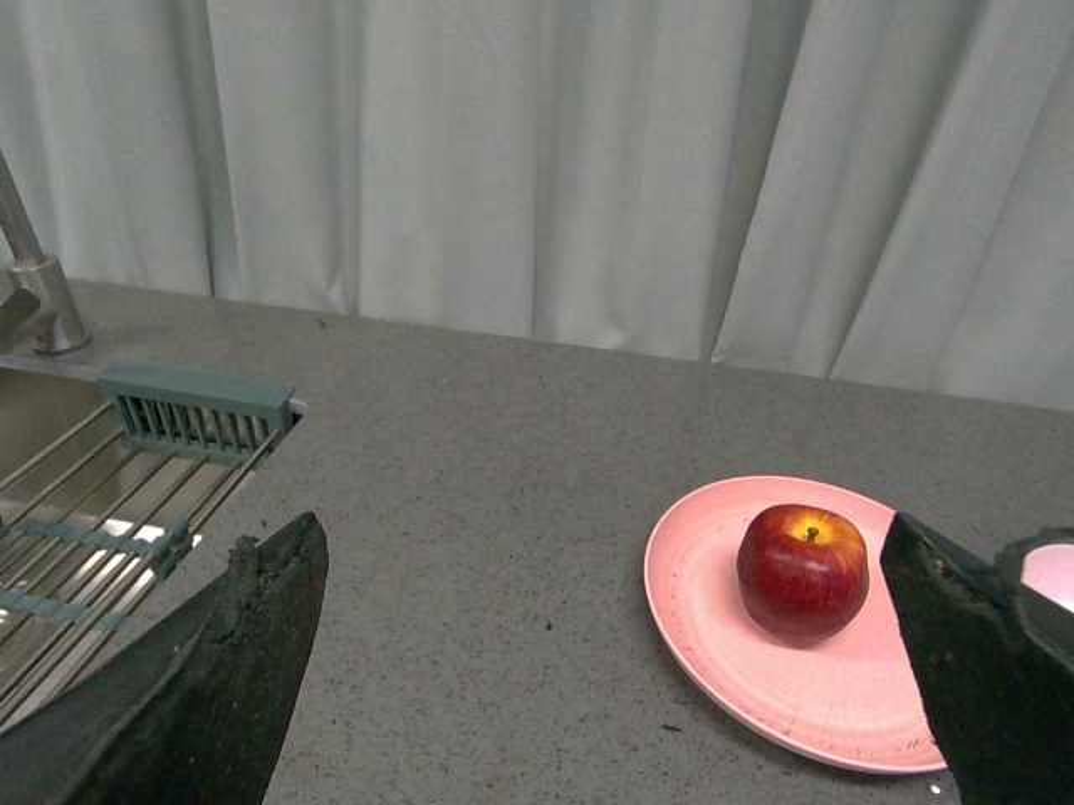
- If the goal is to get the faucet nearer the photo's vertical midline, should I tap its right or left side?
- left
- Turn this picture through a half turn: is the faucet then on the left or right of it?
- right
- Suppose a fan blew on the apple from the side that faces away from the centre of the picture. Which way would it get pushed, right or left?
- left
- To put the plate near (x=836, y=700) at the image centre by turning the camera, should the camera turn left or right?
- right
